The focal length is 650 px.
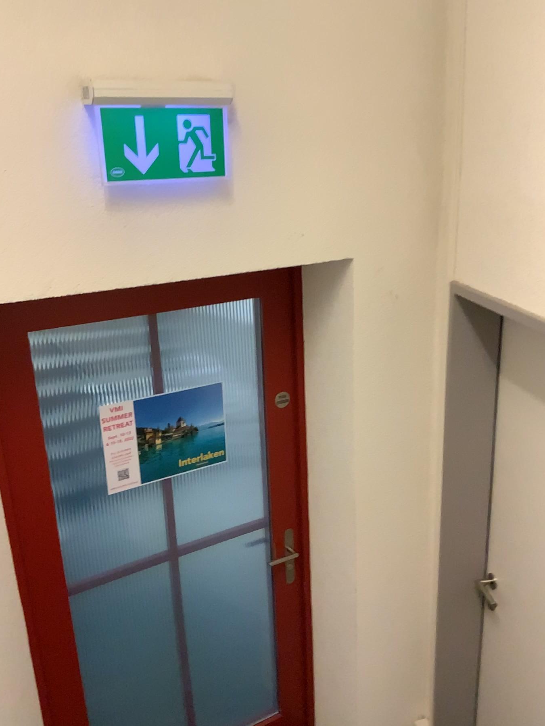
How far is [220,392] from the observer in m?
2.29

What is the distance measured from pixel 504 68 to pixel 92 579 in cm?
188

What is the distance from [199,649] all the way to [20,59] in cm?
205

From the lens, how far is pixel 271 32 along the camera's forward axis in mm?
1601

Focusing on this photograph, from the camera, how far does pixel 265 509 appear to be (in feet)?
7.87

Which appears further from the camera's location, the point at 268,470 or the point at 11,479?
the point at 268,470

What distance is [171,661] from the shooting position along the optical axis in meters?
2.37

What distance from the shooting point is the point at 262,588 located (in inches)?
97.7

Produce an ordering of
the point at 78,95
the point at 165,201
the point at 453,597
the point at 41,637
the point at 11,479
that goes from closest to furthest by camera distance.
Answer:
the point at 78,95 < the point at 165,201 < the point at 11,479 < the point at 41,637 < the point at 453,597

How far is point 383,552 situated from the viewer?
223 centimetres

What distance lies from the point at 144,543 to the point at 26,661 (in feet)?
1.58

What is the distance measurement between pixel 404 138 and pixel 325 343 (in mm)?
670

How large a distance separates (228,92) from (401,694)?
7.14 feet

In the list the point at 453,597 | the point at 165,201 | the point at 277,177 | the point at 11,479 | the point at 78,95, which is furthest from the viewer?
the point at 453,597

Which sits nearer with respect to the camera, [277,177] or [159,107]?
[159,107]

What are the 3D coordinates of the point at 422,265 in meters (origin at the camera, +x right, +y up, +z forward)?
(0.47, 0.30, 2.01)

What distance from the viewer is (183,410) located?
2.09m

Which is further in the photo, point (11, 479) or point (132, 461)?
point (132, 461)

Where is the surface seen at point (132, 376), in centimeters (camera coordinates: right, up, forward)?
(-44, -4, 205)

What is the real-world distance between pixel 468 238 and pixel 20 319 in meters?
1.26

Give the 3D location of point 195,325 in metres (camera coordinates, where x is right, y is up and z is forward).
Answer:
(-0.37, 0.18, 3.16)

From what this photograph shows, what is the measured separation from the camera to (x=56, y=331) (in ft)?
6.04

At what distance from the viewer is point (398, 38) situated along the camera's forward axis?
1787 millimetres
